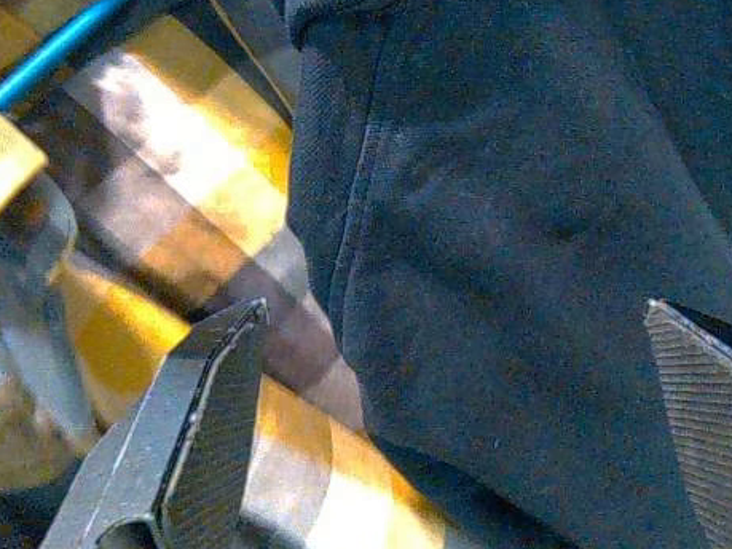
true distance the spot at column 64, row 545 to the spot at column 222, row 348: 3 centimeters
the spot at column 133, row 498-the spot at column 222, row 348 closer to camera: the spot at column 133, row 498
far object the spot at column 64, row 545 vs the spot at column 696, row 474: the spot at column 696, row 474
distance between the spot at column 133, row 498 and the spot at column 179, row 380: 2 centimeters
